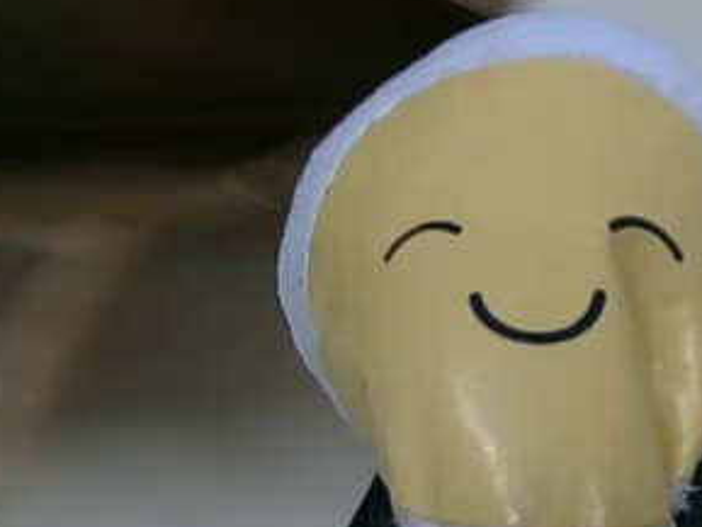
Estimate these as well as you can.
camera to the white egg toy located at (523, 268) distance pls
Measure in millimetres. No need to be exact. Digits only. 70
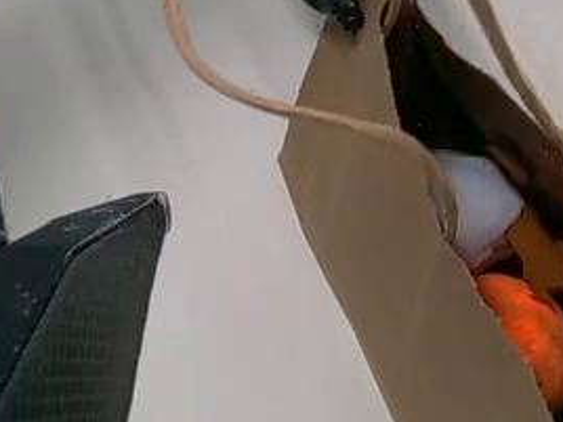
camera to pixel (419, 179) distance pls
Measure in millimetres. No need to be exact. Digits only. 227
